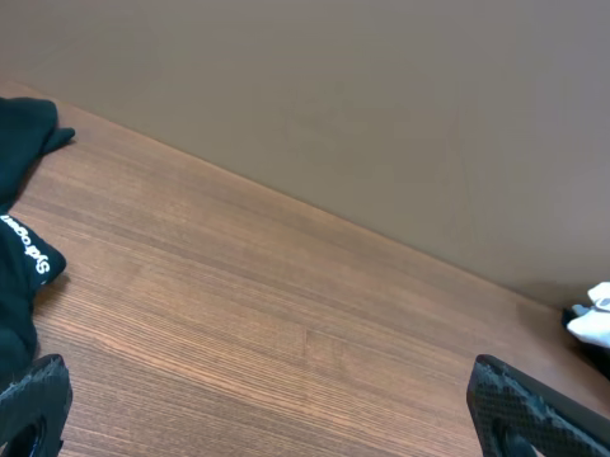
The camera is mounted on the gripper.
closer to camera (the spot at pixel (453, 156) vs the spot at pixel (455, 370)) ... The spot at pixel (455, 370).
the spot at pixel (117, 342) depth value ... 28.4 cm.
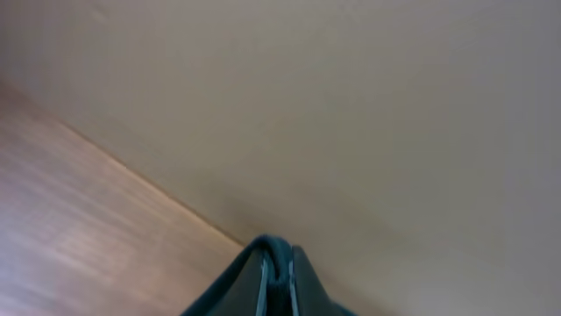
closer to camera (the spot at pixel (65, 188) vs the spot at pixel (417, 150)) ... The spot at pixel (417, 150).
the spot at pixel (96, 226) depth value ... 46.5 cm.
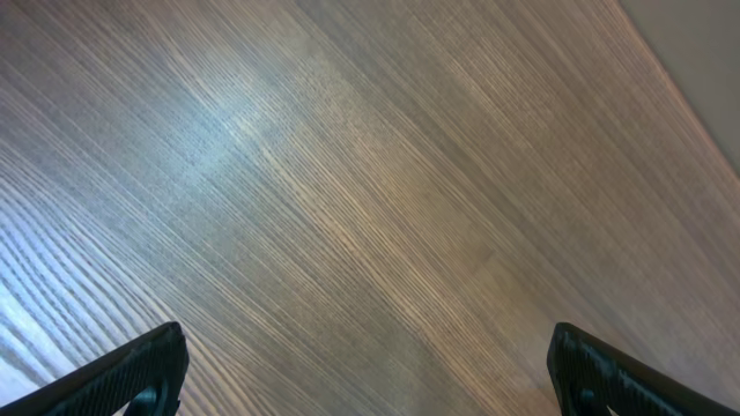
closer to camera (the spot at pixel (105, 190) vs the spot at pixel (597, 169)) ... The spot at pixel (105, 190).
the spot at pixel (609, 245) depth value ... 37.0 cm.
